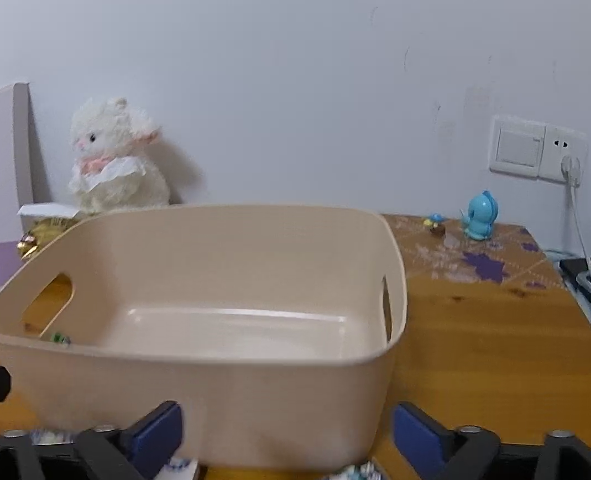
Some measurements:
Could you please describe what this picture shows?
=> A large beige bin with handle holes sits on a wooden table between the gripper's fingers, with a fluffy white stuffed toy and a small blue figure near the wall behind it.
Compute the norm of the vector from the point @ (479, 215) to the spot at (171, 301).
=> roughly 0.426 metres
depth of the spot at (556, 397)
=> roughly 0.291 metres
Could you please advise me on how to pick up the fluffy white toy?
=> Grip its body gently.
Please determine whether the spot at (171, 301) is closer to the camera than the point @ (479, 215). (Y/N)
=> Y
